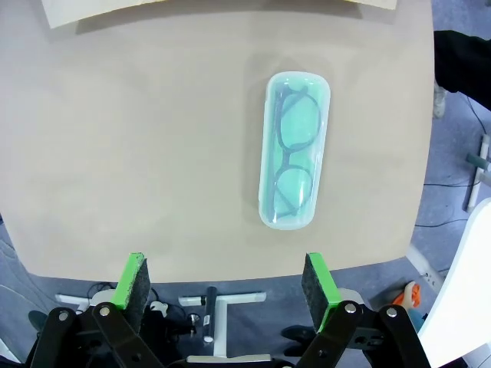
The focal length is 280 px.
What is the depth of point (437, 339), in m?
0.500
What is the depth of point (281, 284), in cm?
150.7
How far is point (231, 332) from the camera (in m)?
1.654
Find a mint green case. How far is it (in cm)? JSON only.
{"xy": [297, 95], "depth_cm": 24.2}
